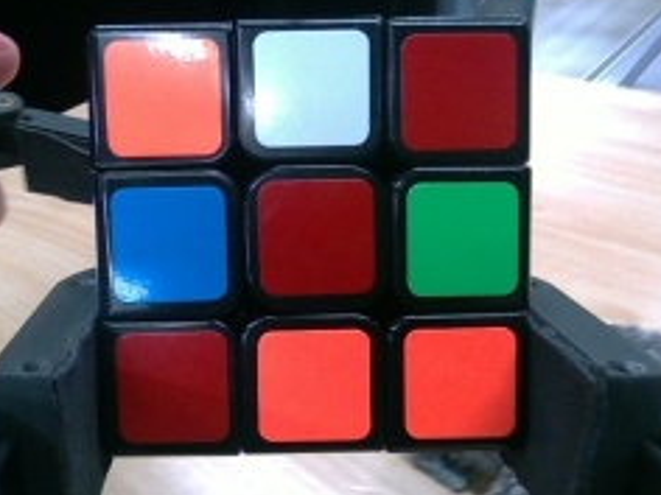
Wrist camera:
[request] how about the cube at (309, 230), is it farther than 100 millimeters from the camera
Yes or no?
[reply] No
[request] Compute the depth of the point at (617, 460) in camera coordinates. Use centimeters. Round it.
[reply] Roughly 7 centimeters
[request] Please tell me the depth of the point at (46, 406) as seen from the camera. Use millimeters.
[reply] Roughly 63 millimeters
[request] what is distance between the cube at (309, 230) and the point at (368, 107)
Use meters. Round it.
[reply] Roughly 0.02 meters
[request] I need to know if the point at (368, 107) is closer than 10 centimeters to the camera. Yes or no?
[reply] Yes
